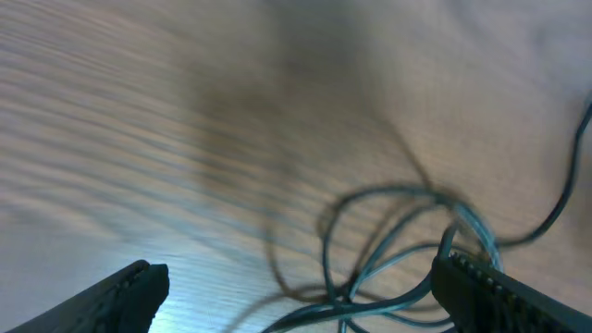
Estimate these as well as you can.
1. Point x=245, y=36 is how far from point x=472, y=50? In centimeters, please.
18.2
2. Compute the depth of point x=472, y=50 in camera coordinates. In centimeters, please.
24.2
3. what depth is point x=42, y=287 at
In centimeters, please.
17.4
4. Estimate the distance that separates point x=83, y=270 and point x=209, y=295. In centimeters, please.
7.6
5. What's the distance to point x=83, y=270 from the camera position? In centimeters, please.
17.9
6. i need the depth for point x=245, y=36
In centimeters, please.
20.4
